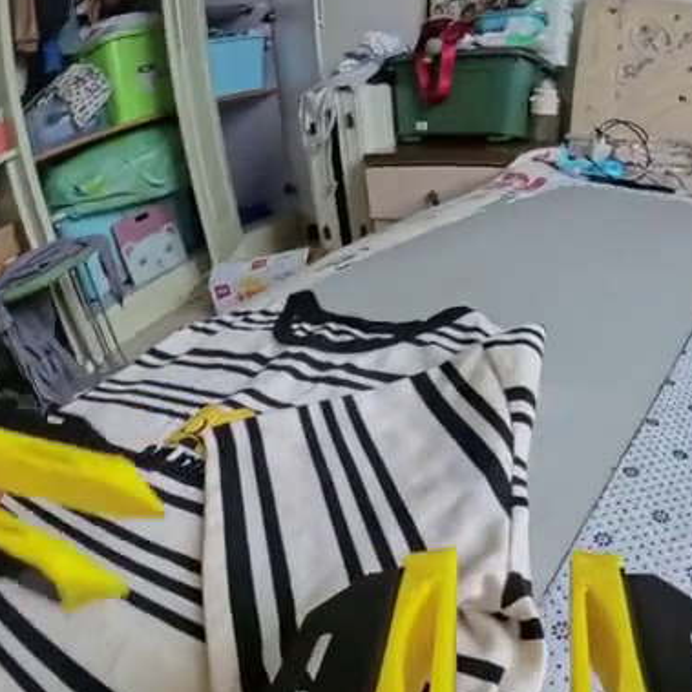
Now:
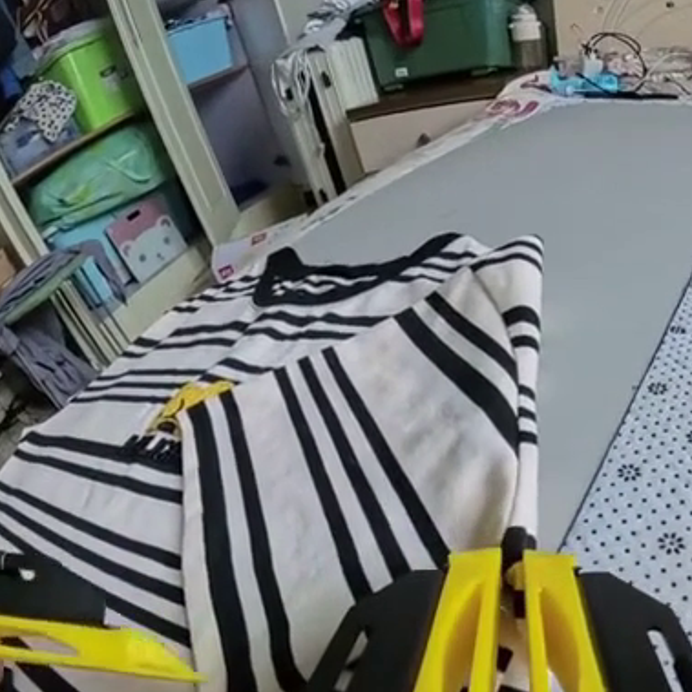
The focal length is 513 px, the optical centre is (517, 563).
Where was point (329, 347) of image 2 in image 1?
[348, 395]
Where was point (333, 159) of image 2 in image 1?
[342, 200]
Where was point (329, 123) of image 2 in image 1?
[345, 164]
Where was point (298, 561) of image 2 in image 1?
[312, 581]
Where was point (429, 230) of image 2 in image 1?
[443, 300]
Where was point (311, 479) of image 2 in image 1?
[327, 511]
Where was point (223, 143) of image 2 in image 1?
[239, 162]
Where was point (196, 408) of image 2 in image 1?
[220, 429]
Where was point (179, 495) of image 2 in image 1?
[200, 507]
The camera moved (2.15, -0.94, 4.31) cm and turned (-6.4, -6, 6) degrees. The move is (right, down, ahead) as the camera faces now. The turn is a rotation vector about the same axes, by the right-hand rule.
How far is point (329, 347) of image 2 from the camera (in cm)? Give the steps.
Same point in image 1: (348, 395)
Lens distortion: too large to triangulate
Depth ≈ 30.7 cm
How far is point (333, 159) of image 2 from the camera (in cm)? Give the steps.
Same point in image 1: (342, 200)
Lens distortion: too large to triangulate
Depth ≈ 136.1 cm
